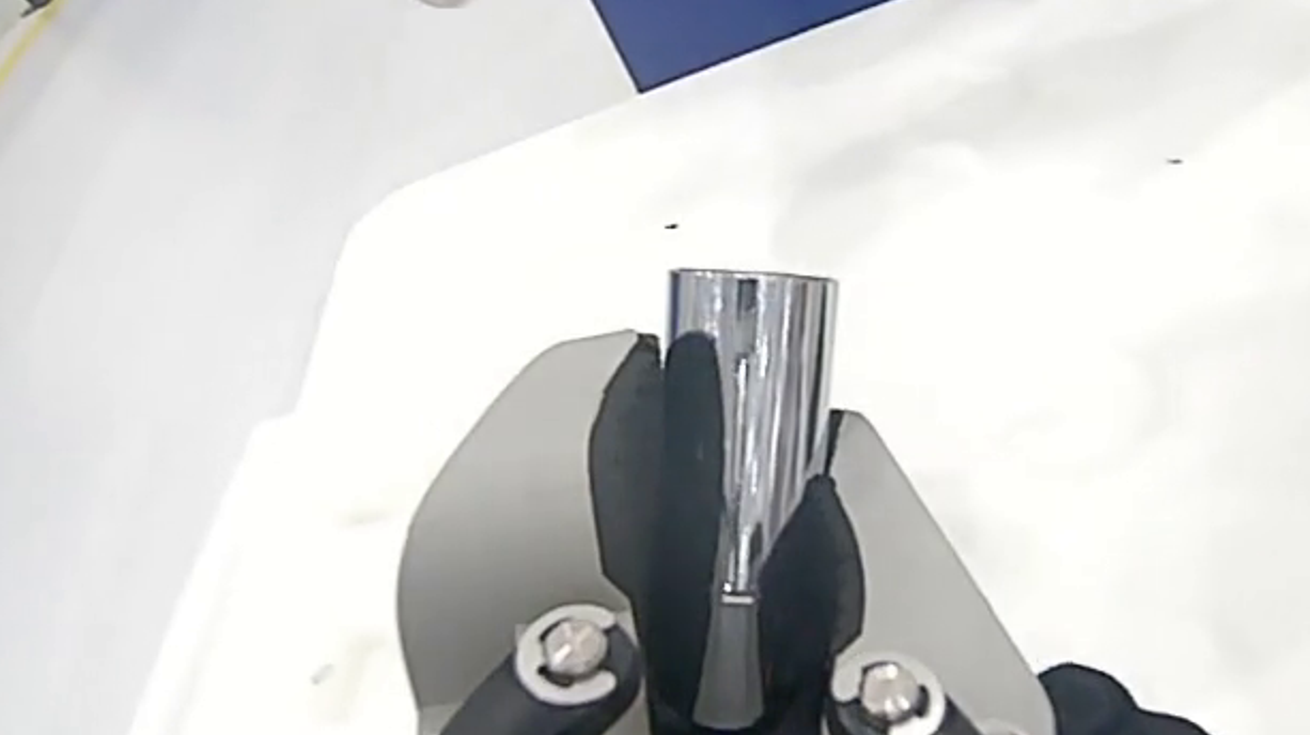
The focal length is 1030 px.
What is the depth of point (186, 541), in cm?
153.8
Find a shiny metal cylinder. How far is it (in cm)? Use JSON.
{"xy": [766, 321], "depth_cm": 11.5}
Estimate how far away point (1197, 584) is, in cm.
33.9
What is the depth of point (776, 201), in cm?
54.3
